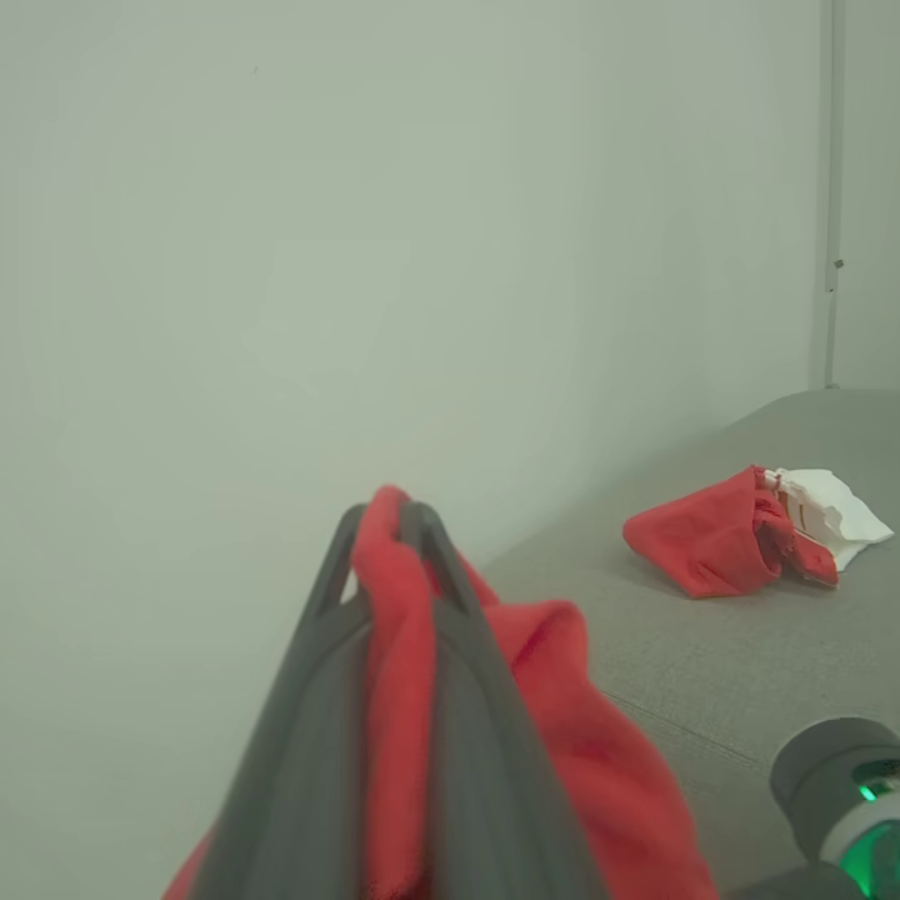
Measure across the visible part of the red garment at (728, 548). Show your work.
Physical span ≈ 9.9 cm
Edges: (703, 489), (747, 592)
Apparent span = √((747 − 703)² + (592 − 489)²) = 112 px
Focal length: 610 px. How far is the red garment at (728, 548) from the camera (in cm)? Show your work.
Depth = focal length × physical span ÷ apparent span = 610 × 9.9 ÷ 112 = 53.9 cm
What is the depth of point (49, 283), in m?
0.481
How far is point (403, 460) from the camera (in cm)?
75.5
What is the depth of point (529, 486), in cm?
92.3
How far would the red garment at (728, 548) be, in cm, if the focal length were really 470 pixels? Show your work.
Depth = focal length × physical span ÷ apparent span = 470 × 9.9 ÷ 112 = 41.5 cm
